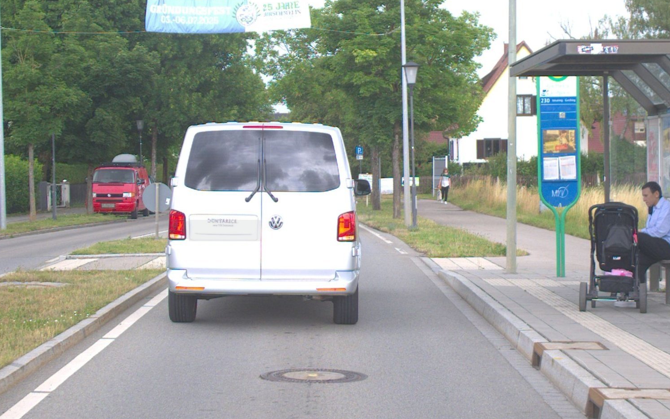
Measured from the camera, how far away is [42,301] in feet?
55.7

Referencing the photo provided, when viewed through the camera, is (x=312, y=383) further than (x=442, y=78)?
No

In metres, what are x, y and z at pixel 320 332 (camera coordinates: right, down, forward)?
(-0.14, 1.15, 14.50)

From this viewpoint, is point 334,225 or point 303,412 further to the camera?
point 334,225

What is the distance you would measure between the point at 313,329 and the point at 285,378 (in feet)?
11.2

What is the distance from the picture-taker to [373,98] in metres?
46.7

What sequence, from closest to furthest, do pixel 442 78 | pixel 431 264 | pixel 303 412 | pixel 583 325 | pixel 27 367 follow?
pixel 303 412
pixel 27 367
pixel 583 325
pixel 431 264
pixel 442 78

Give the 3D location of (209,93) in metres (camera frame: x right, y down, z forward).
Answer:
(-5.72, -5.23, 69.40)

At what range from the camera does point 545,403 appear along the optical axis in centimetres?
1027

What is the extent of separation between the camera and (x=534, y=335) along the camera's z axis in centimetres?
1290

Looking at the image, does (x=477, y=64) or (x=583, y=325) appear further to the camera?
(x=477, y=64)

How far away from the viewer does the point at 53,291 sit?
18404mm

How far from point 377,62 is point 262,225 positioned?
3122 centimetres

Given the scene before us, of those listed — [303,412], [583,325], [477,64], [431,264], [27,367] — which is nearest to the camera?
[303,412]

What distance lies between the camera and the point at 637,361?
11142 millimetres

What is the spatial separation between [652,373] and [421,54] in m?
37.6

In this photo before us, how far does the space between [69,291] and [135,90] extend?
32310mm

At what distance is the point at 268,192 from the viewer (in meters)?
14.0

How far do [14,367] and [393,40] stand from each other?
34.4 m

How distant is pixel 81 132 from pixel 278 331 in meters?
36.4

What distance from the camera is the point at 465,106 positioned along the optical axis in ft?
151

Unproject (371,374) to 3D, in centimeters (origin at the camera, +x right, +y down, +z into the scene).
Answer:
(27, 123, 1153)

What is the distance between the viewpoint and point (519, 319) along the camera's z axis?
1432cm
